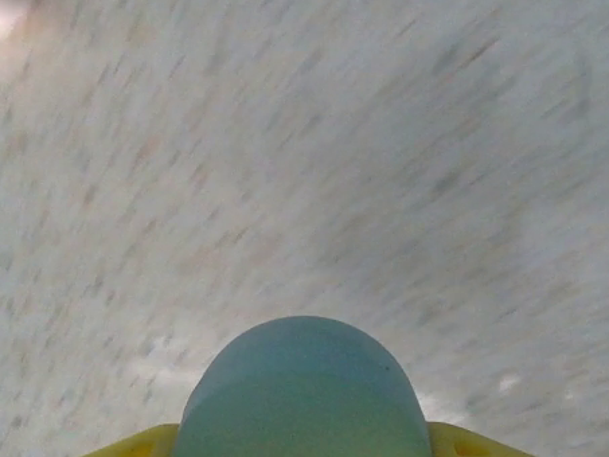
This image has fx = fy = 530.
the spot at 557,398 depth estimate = 148 millimeters.
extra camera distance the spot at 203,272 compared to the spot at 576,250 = 26 millimeters.
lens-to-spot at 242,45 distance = 147 millimeters.
